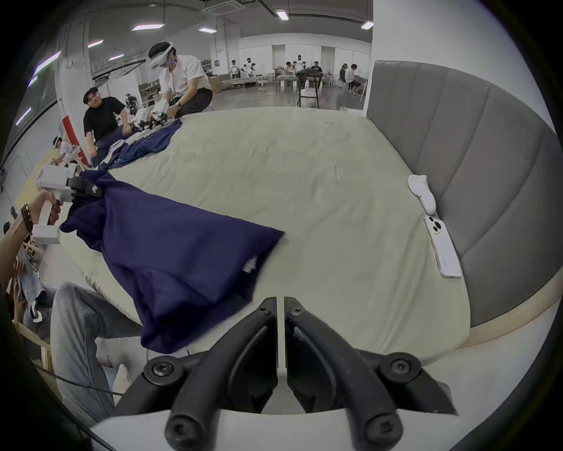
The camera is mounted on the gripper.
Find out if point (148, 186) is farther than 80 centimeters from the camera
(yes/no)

no

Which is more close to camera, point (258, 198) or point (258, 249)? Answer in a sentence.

Looking at point (258, 198) and point (258, 249), the camera sits closer to point (258, 249).

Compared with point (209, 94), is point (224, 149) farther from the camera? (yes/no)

no

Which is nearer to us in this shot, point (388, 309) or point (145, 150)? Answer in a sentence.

Between point (388, 309) and point (145, 150), the one closer to the camera is point (388, 309).

